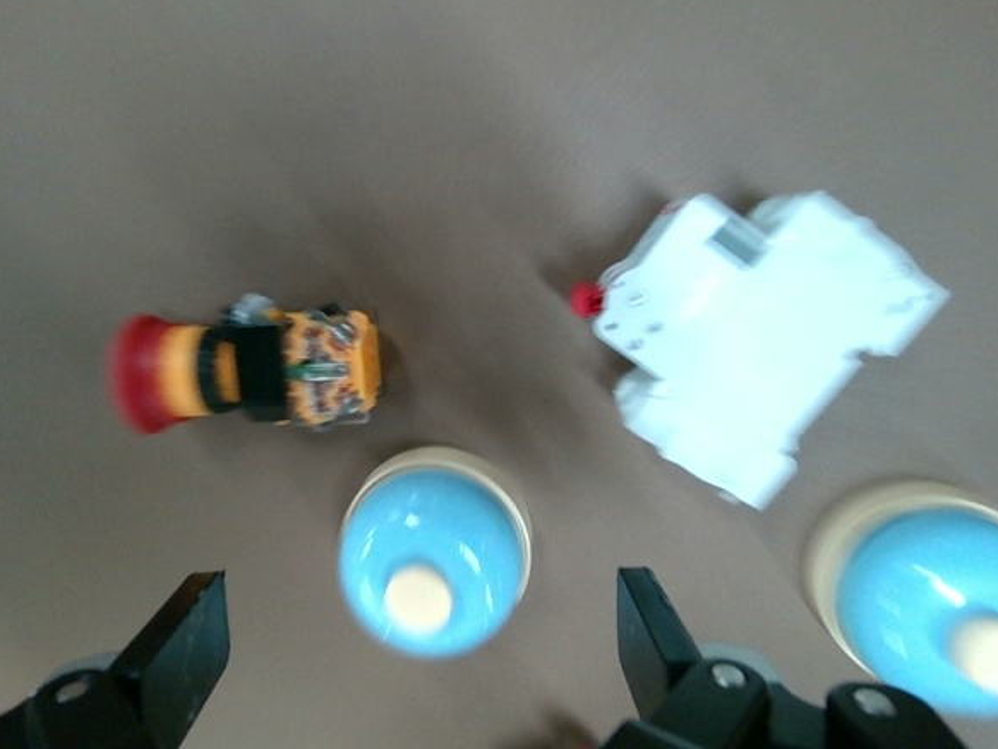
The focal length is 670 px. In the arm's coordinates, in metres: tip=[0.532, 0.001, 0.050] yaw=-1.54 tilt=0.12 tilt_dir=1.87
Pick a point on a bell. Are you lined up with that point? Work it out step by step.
Bell: pixel (432, 552)
Where the gripper would land: (439, 530)
Gap right in the image ≈ -0.002 m
Gap up in the image ≈ -0.006 m
Image right, in the arm's axes = (cos(yaw), sin(yaw)) = (cos(-1.54), sin(-1.54)) = (0.031, -1.000)
Image up, in the arm's axes = (-sin(yaw), cos(yaw)) = (1.000, 0.031)
Move = gap right * image right + gap up * image up = -0.002 * (0.031, -1.000) + (-0.006) * (1.000, 0.031) = (-0.006, 0.002) m
New position = tip + move = (0.532, 0.001) + (-0.006, 0.002) = (0.526, 0.003) m
Length of the move = sqrt((-0.006)^2 + 0.002^2) = 0.006 m
Lined up (within 0.02 m)? 0.006 < 0.02, so yes
